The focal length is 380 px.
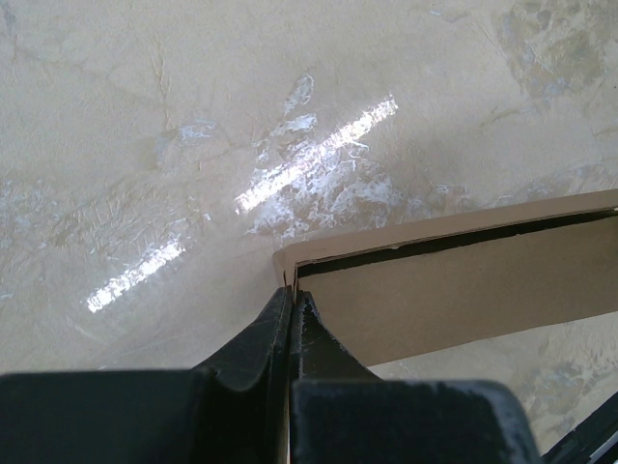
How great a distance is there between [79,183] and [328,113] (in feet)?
0.562

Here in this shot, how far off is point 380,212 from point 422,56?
11.8 centimetres

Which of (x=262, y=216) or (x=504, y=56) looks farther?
(x=504, y=56)

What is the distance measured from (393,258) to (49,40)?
256mm

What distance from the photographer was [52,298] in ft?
0.786

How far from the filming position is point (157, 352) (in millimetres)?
248

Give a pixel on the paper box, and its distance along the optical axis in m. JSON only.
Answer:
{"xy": [463, 291], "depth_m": 0.177}

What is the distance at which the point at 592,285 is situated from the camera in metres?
0.190

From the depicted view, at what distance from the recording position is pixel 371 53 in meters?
0.267

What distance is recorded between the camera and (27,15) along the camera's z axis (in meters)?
0.237

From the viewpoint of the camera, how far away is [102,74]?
0.243 m

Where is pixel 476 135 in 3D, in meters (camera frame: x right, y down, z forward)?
(0.120, -0.074, 0.278)

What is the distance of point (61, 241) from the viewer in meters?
0.240

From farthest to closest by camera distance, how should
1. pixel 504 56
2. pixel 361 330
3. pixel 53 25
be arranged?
pixel 504 56
pixel 53 25
pixel 361 330

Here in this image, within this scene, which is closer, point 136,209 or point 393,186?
point 136,209

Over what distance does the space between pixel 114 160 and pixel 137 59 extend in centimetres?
6.9

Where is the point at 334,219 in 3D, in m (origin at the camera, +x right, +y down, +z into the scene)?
(0.014, -0.011, 0.264)

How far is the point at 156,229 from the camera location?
24.8 cm
